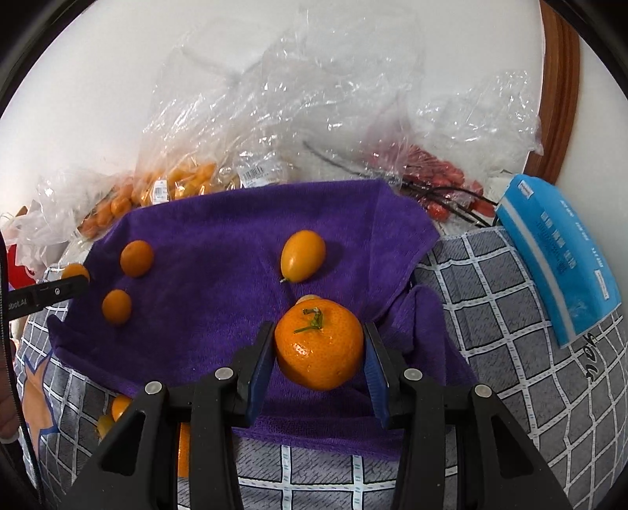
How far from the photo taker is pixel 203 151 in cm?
27.4

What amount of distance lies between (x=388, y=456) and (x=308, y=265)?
0.456ft

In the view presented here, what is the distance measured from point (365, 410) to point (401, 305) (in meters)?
0.065

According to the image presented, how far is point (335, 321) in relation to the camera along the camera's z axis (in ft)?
0.332

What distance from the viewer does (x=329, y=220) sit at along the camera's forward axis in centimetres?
22.6

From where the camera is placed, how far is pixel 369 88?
15.4 cm

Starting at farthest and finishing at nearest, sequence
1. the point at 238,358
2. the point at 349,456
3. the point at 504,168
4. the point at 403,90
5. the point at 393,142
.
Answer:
the point at 504,168, the point at 393,142, the point at 403,90, the point at 349,456, the point at 238,358

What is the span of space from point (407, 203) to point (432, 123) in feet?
0.554

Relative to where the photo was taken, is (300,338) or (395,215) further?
(395,215)

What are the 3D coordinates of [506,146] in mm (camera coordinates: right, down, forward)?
(262, -169, 229)

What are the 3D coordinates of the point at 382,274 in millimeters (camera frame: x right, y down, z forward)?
(46, 5, 169)

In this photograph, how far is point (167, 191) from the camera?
26.9 centimetres

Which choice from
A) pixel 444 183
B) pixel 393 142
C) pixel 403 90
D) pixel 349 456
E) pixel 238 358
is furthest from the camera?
pixel 444 183

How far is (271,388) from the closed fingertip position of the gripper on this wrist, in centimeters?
5.1

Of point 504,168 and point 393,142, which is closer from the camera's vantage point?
point 393,142

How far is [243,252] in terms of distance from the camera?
8.55 inches

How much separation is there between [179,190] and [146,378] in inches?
8.92

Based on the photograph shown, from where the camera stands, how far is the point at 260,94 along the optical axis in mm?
211

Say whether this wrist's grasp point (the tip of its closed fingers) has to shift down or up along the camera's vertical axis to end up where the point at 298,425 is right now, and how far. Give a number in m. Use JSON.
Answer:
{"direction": "down", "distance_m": 0.039}

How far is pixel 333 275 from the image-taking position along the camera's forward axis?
0.623 ft

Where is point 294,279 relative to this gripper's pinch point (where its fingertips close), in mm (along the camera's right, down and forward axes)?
(-19, -27, 50)

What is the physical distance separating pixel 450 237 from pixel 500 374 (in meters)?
0.130

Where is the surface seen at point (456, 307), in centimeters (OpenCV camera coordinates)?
(10.7, 3.1, 16.4)

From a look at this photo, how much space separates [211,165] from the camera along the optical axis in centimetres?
28.9

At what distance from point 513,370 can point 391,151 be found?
0.219 m

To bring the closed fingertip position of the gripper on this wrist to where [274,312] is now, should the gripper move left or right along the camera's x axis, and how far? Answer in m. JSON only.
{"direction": "left", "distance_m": 0.033}

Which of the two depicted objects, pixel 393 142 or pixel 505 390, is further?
pixel 393 142
